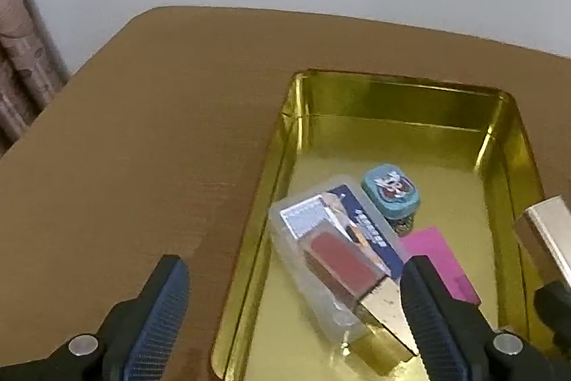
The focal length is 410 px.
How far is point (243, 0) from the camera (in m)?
0.51
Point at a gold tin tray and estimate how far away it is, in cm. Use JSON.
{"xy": [514, 130], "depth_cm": 27.5}
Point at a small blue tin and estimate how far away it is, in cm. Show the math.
Location: (390, 190)
Opposite edges: (374, 168), (414, 220)
Size in the image = sqrt((414 - 374)^2 + (220 - 168)^2) = 66 px
Physical size: about 4.5 cm
Distance = focal length * physical size / size in the image = 410 * 4.5 / 66 = 28.0 cm
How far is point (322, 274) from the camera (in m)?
0.20
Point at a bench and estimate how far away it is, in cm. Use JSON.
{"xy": [136, 116], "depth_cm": 37.6}
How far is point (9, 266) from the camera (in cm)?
26.2
